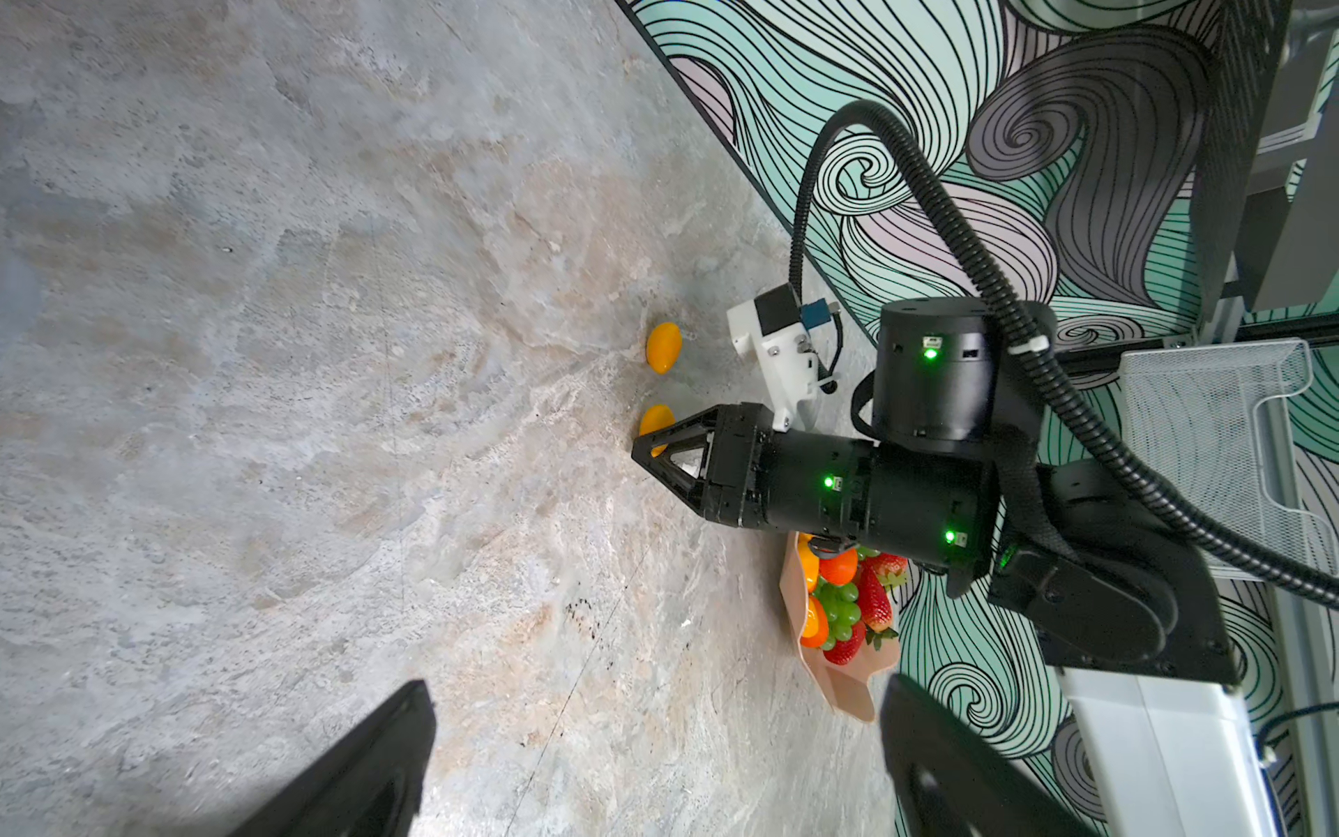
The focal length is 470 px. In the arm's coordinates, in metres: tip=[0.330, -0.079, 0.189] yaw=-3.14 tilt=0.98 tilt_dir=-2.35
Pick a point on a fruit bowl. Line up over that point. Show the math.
Fruit bowl: at (849, 692)
Where the gripper would land: (375, 590)
Gap right in the picture ≈ 0.406 m
Gap up in the picture ≈ -0.130 m
Picture right, in the arm's axes = (cos(yaw), sin(yaw)) = (cos(-3.14), sin(-3.14)) = (-1.000, -0.002)
Picture up, in the arm's axes = (-sin(yaw), cos(yaw)) = (0.002, -1.000)
Move = gap right * picture right + gap up * picture up = 0.406 * (-1.000, -0.002) + (-0.130) * (0.002, -1.000) = (-0.406, 0.129) m
Goal = tip + move = (0.330, -0.079) + (-0.406, 0.129) = (-0.076, 0.050) m
Distance to move = sqrt((-0.406)^2 + 0.129^2) = 0.426 m
Lined up already (within 0.02 m)? 0.426 >= 0.02, so no
